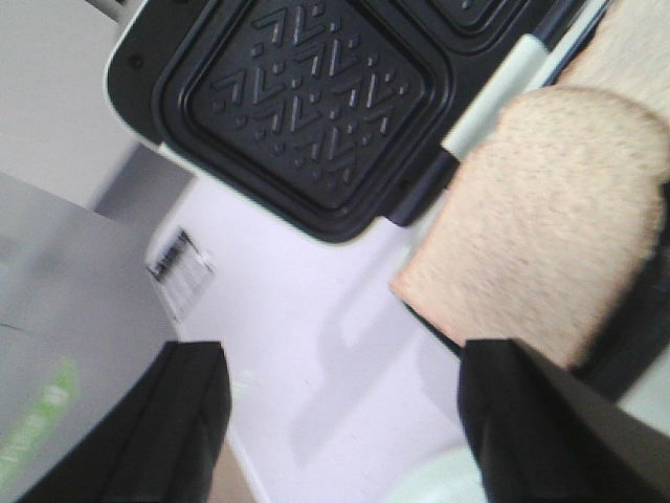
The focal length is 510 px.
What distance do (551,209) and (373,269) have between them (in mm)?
184

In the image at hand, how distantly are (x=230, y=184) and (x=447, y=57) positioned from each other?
13.4 centimetres

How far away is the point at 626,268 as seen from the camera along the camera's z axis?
0.667ft

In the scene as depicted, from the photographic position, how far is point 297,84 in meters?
0.26

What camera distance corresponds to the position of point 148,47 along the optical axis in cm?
22.9

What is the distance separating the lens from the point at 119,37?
0.768 ft

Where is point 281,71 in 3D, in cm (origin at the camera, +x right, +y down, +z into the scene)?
(-2.8, -8.3, 25.2)

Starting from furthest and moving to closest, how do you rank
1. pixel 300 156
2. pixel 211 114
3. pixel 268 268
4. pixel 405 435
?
1. pixel 268 268
2. pixel 405 435
3. pixel 300 156
4. pixel 211 114

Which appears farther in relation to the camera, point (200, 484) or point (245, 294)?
point (245, 294)

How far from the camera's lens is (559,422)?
7.8 cm

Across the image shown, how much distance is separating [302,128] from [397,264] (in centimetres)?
14.7

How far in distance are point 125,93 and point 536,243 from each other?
194mm

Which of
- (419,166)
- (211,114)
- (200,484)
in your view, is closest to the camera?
(200,484)

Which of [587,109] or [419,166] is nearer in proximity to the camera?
[587,109]

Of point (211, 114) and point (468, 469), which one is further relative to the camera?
point (468, 469)

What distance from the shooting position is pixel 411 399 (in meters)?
0.33

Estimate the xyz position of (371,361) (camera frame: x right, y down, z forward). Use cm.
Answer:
(2.2, 8.4, 36.0)

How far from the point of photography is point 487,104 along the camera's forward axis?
11.29 inches

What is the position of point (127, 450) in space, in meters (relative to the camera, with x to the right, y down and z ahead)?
(-0.030, 0.029, 0.072)

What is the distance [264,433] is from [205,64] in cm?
28.5

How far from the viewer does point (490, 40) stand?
0.921 ft

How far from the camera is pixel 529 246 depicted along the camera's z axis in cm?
22.6

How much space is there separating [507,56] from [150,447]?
0.910 ft
